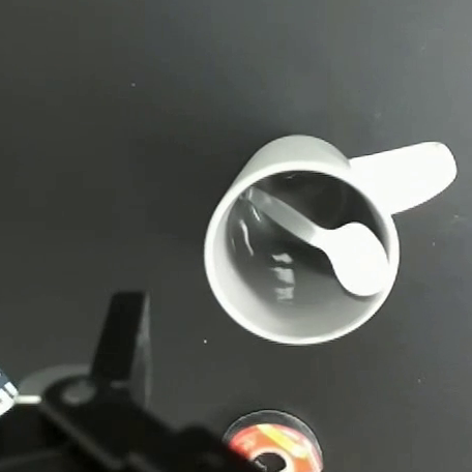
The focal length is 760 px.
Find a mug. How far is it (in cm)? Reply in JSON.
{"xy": [273, 283], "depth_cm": 40.3}
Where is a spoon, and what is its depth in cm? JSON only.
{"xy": [351, 246], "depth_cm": 35.0}
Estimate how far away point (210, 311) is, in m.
0.48
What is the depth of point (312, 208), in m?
0.45
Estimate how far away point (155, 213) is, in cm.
46.7
